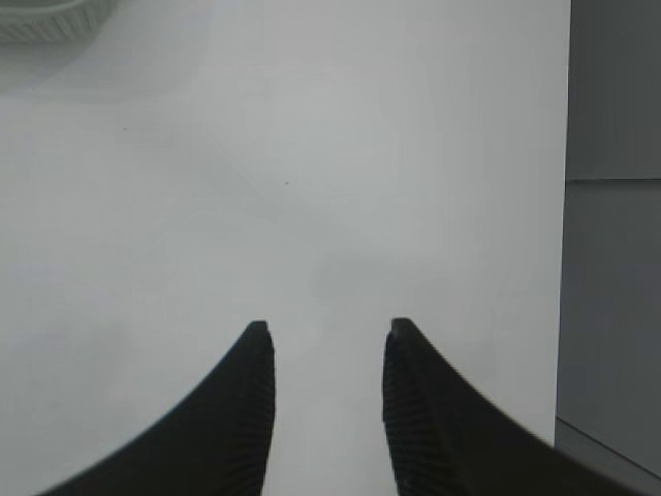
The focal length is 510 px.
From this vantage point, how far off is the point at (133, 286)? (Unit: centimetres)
30.6
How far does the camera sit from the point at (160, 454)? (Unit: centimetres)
6.8
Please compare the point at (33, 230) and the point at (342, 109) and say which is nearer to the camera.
point at (33, 230)
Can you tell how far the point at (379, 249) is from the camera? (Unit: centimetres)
35.8
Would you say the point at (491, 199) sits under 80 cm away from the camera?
Yes
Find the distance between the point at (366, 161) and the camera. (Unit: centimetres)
34.9
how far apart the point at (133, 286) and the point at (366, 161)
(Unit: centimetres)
17.0
